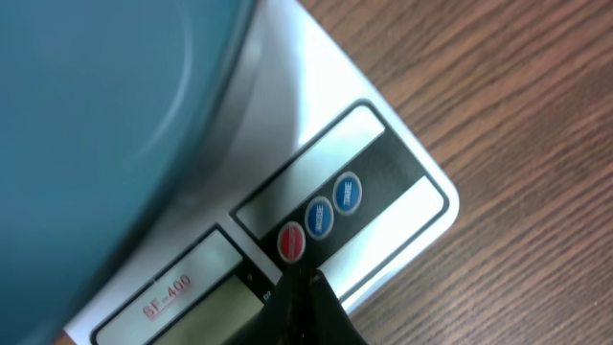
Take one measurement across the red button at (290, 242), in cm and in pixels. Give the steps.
Actual span ≈ 1.0 cm
Edges: (278, 242), (305, 242)
Apparent span = 305 - 278 = 27 px
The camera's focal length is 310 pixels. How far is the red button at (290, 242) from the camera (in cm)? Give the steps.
Depth = focal length * actual span / apparent span = 310 * 1.0 / 27 = 11.5 cm
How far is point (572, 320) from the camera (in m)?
0.133
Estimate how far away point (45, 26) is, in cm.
10.7
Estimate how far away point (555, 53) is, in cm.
13.6
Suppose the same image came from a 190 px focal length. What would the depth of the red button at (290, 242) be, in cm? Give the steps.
Depth = focal length * actual span / apparent span = 190 * 1.0 / 27 = 7.0 cm
